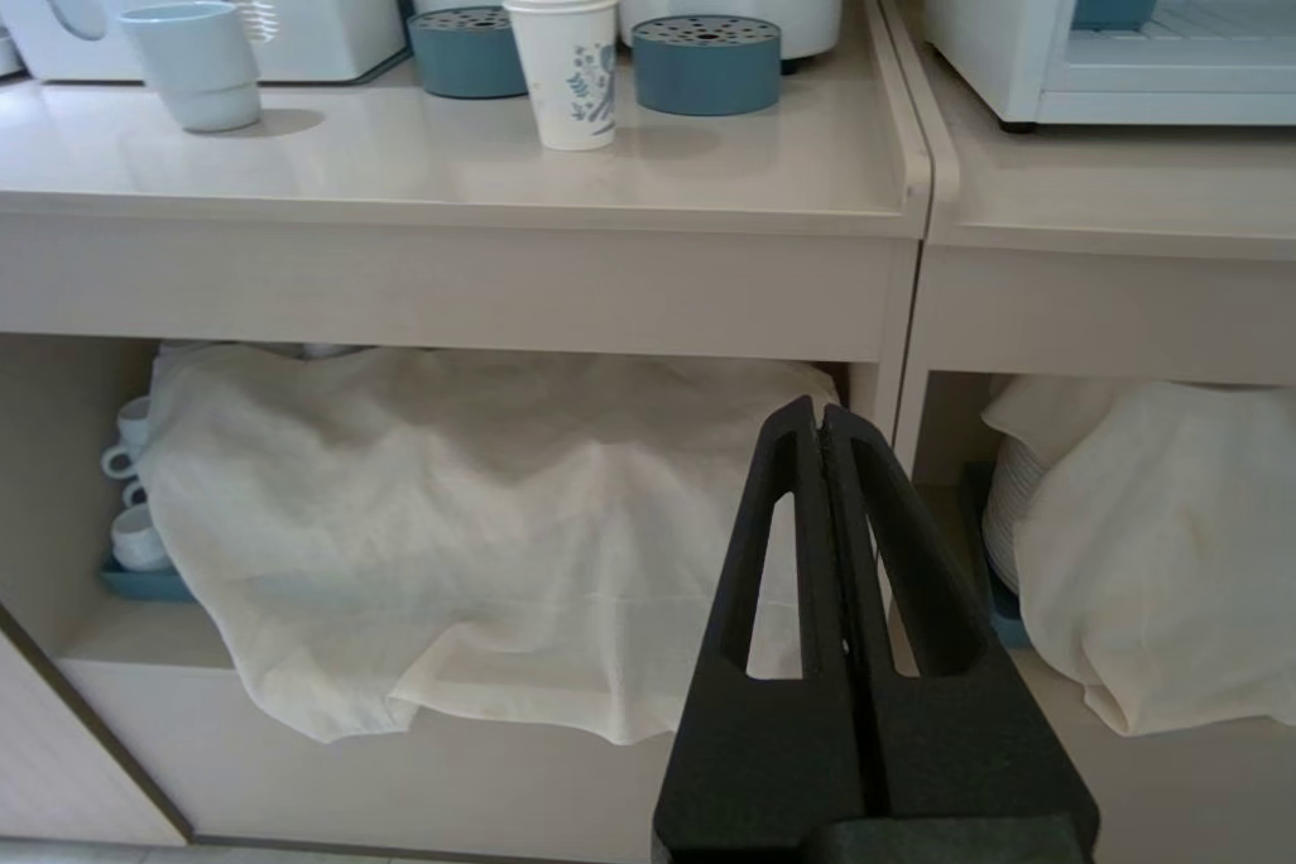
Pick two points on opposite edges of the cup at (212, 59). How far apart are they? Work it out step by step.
Actual size ≈ 7.4 cm
Opposite edges: (146, 82), (251, 46)
Size in pixels = sqrt((251 - 146)^2 + (82 - 46)^2) = 111 px
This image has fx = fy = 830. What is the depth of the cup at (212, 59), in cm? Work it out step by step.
Depth = focal length * actual size / size in pixels = 830 * 7.4 / 111 = 55.3 cm
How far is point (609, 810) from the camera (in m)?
0.94
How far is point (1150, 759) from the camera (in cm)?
81.1
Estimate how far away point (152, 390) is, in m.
0.87
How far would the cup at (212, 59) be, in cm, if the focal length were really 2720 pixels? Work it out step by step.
Depth = focal length * actual size / size in pixels = 2720 * 7.4 / 111 = 181.3 cm
